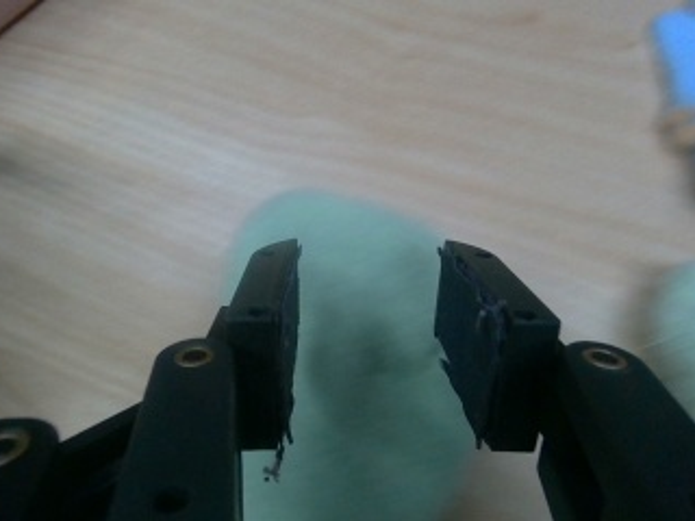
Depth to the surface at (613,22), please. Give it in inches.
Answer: Maybe 8.3 inches.
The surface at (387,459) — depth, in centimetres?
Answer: Close to 9.7 centimetres.
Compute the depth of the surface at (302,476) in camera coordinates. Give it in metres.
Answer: It's about 0.096 metres away.
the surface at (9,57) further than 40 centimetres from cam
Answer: No.
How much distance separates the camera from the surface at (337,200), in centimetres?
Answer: 16.7 centimetres or so.
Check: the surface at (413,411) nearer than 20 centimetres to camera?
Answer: Yes.
